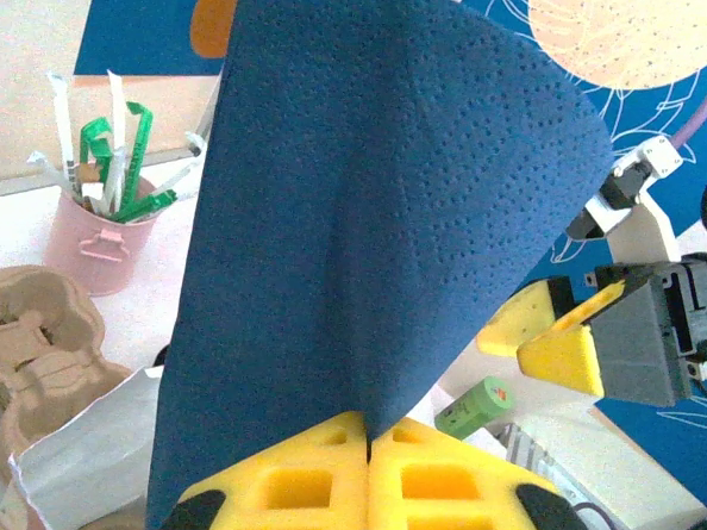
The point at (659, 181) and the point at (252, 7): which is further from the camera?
The point at (659, 181) sits farther back.
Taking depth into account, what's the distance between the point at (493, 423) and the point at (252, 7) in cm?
About 81.1 centimetres, straight-line.
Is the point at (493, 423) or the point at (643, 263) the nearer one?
The closer one is the point at (643, 263).
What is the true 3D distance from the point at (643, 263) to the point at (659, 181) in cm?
Straight line: 39.6 centimetres.
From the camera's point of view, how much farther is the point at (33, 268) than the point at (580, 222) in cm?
By about 12.8 centimetres.
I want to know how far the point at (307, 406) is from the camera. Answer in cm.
10.1 centimetres, roughly.
